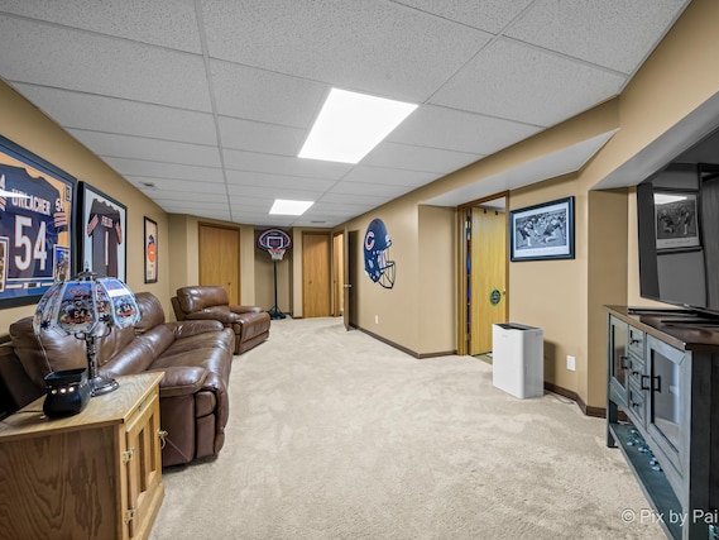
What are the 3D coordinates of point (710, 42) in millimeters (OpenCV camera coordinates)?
(1297, -840, 1157)

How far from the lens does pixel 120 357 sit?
2.40 metres

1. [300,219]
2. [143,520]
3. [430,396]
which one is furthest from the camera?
[300,219]

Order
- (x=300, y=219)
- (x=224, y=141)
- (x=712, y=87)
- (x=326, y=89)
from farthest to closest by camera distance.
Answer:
(x=300, y=219), (x=224, y=141), (x=326, y=89), (x=712, y=87)

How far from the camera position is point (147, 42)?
139cm

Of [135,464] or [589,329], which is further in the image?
[589,329]

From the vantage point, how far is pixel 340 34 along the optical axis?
1347 mm

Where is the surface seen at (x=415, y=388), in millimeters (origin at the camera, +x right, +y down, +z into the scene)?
(548, 1168, 3123)

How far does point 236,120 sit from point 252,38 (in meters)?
0.84

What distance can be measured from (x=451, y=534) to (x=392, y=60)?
86.2 inches

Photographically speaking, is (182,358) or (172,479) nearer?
(172,479)

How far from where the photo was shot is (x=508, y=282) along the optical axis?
3.47 m

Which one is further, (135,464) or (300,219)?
(300,219)

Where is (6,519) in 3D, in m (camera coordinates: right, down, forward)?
(-1.29, 0.91, 1.18)

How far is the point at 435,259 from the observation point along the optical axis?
428cm

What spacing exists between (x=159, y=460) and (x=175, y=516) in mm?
273

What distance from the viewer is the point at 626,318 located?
170 cm

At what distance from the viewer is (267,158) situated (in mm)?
2871

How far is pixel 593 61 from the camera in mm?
1526

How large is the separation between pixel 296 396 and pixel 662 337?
2658 millimetres

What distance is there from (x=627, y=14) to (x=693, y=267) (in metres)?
1.11

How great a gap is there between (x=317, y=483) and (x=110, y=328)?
52.3 inches

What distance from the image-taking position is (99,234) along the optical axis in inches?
114
